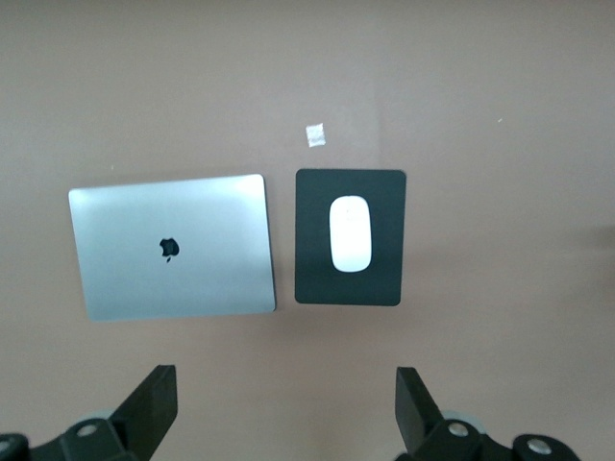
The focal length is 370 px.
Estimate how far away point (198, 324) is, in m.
0.590
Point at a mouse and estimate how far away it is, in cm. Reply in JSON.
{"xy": [349, 213], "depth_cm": 55.3}
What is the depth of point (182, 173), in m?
0.559
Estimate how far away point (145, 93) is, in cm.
54.5
